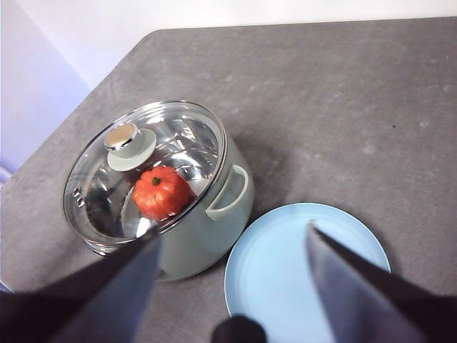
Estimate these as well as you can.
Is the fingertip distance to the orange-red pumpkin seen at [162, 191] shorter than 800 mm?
Yes

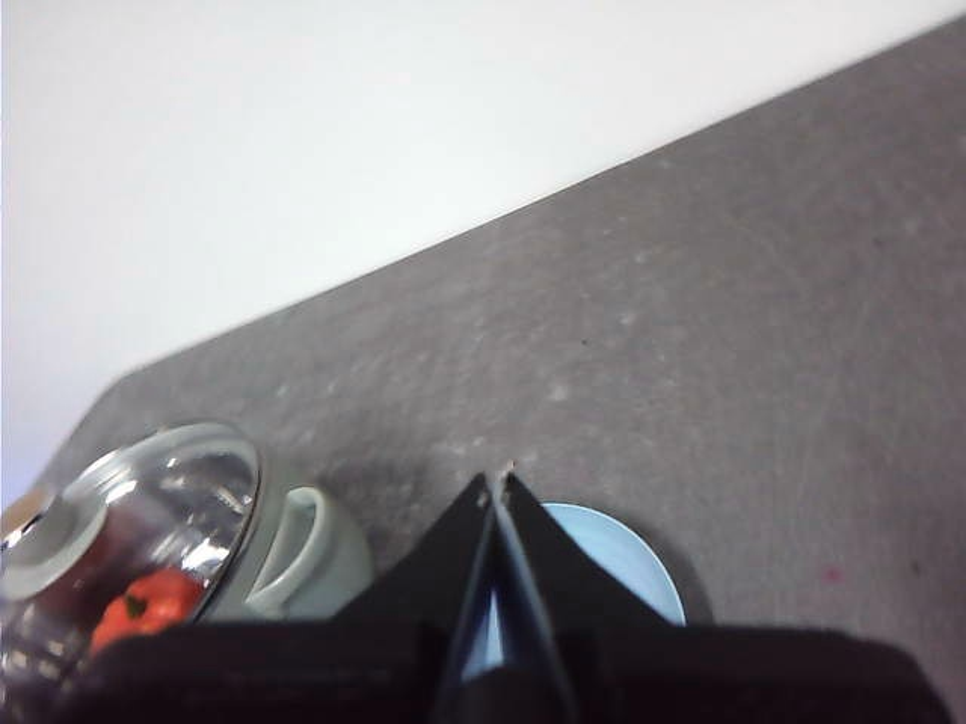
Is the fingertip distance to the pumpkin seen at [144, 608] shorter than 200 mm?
No

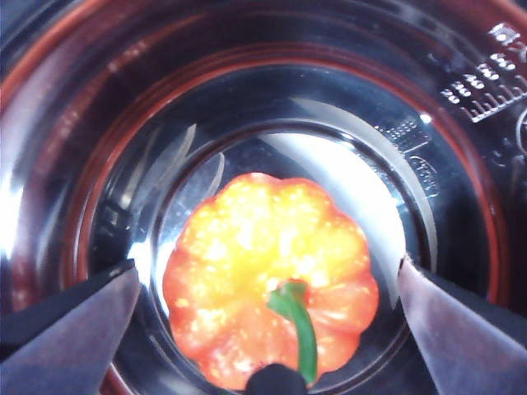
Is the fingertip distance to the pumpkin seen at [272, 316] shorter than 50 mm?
Yes

